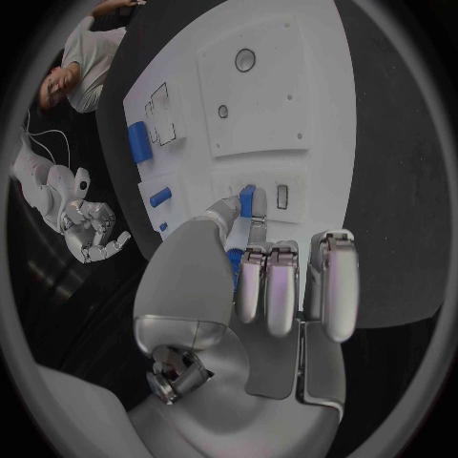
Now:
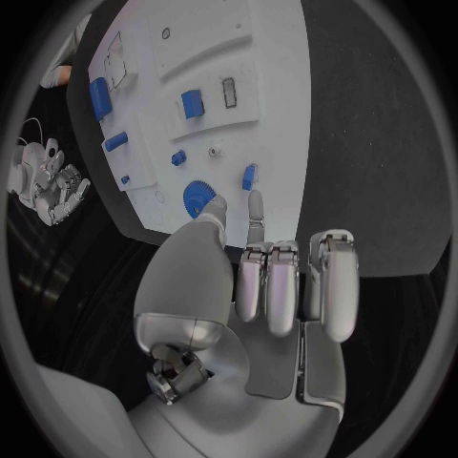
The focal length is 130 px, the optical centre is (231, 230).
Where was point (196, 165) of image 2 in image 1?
[240, 238]
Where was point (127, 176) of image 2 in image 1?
[165, 224]
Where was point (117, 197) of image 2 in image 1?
[148, 230]
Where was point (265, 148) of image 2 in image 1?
[303, 241]
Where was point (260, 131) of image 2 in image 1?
[301, 228]
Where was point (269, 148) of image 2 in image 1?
[306, 241]
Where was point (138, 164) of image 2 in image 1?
[180, 220]
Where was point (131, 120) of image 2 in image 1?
[176, 181]
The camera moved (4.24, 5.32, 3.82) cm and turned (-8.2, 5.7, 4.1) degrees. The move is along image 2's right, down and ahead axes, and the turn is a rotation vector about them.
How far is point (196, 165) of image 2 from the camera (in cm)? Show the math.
Match in image 1: (240, 238)
Lens distortion: too large to triangulate
Depth by eye ≈ 17.1 cm
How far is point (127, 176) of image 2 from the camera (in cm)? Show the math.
Match in image 1: (165, 224)
Lens distortion: too large to triangulate
Depth by eye ≈ 20.6 cm
